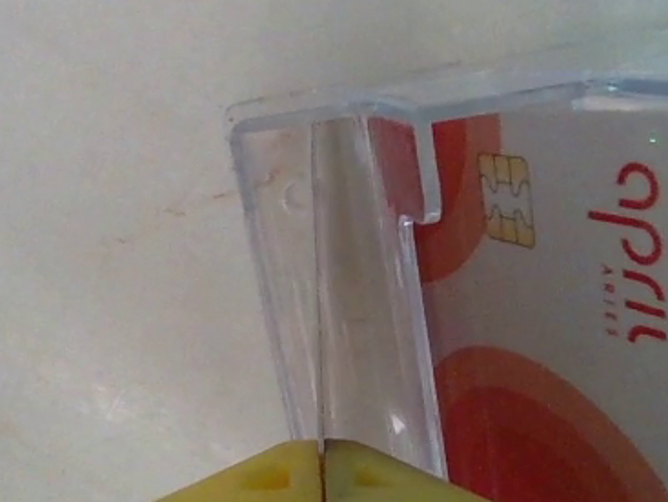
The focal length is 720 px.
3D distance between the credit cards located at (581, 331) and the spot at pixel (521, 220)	0.6 inches
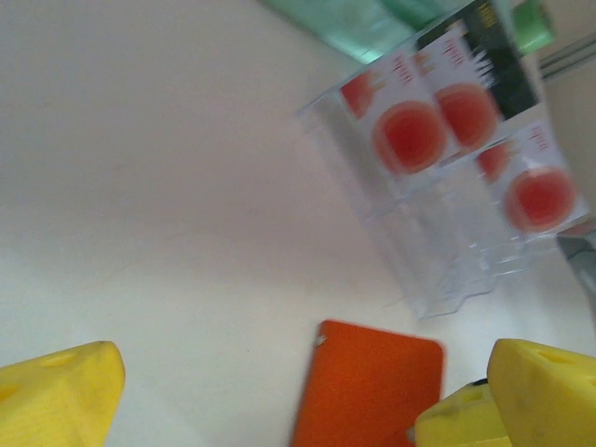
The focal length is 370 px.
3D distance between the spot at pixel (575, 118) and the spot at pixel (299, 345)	29.6 inches
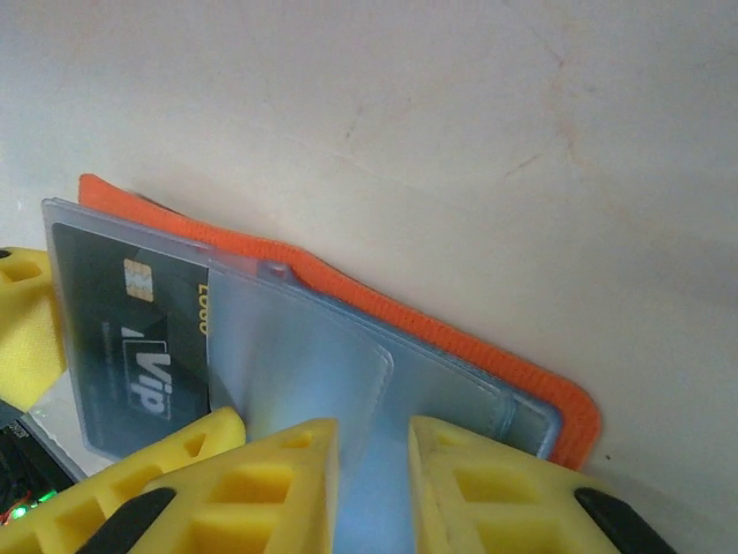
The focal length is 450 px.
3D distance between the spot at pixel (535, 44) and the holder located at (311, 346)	2.9 inches
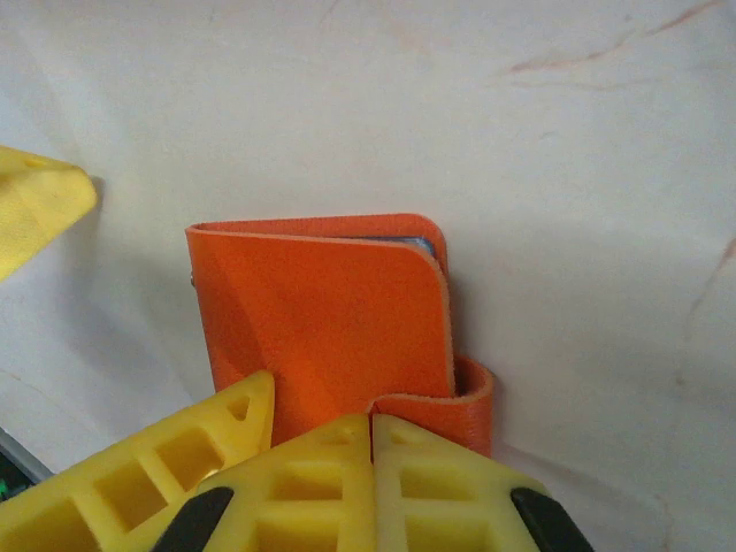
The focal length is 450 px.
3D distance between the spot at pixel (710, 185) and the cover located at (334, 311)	2.6 inches
